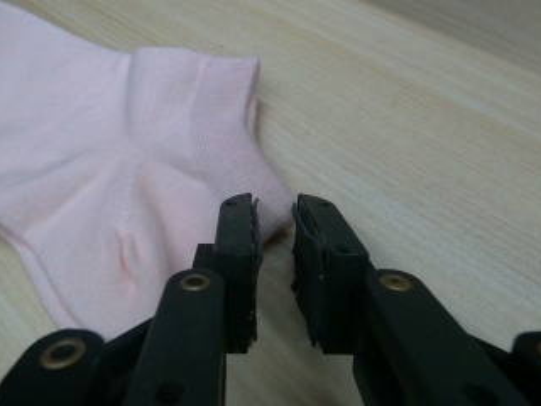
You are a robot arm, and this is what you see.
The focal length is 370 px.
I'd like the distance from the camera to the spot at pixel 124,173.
10.4 cm
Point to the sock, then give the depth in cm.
56,142, 11.8 cm
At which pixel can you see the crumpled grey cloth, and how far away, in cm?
The camera can't see the crumpled grey cloth from here.
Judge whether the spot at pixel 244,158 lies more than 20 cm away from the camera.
nope
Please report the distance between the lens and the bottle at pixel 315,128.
I can't answer that: there isn't a bottle in the photo.
